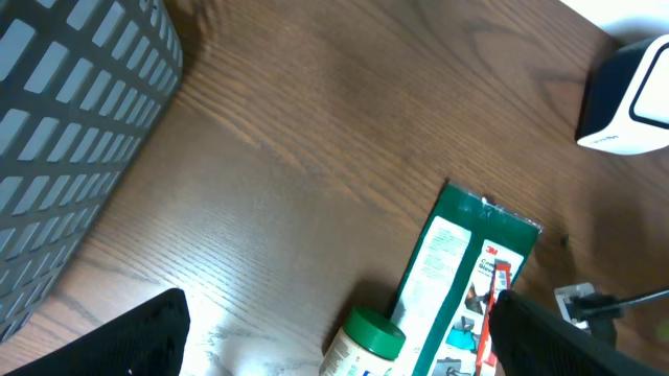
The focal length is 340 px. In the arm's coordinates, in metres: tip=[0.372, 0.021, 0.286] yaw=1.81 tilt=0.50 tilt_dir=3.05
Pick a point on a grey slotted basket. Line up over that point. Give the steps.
Grey slotted basket: pixel (63, 146)
Spot straight below the gripper: (290, 221)
Offset right in the image ≈ -0.148 m
Offset up in the image ≈ 0.060 m
Image right, in the arm's axes = (cos(yaw), sin(yaw)) = (cos(1.81), sin(1.81)) = (-0.237, 0.972)
Image up, in the arm's axes = (-sin(yaw), cos(yaw)) = (-0.972, -0.237)
Move = offset right * image right + offset up * image up = -0.148 * (-0.237, 0.972) + 0.060 * (-0.972, -0.237) = (-0.023, -0.158) m
New position = tip + move = (0.372, 0.021) + (-0.023, -0.158) = (0.349, -0.137) m
Length of the move = sqrt((-0.023)^2 + (-0.158)^2) = 0.160 m
Lined up already (within 0.02 m)? 0.160 >= 0.02, so no
